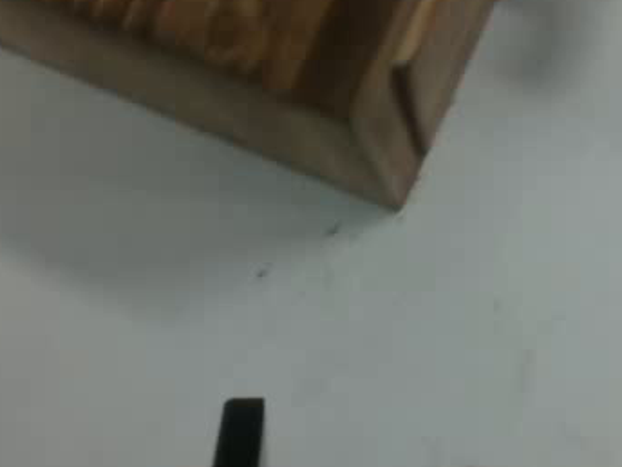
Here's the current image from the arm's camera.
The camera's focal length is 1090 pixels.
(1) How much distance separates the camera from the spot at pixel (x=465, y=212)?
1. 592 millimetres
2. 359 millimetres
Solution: 2.
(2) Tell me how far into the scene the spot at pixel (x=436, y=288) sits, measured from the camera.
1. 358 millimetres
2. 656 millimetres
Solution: 1.
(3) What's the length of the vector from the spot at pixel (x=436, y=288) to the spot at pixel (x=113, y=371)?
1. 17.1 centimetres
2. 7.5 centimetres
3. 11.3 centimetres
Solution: 3.
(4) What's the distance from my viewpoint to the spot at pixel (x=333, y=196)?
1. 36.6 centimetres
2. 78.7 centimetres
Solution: 1.
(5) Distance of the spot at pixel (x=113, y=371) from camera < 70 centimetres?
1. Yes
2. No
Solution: 1.
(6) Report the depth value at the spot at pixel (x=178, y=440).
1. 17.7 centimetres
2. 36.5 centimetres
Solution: 2.
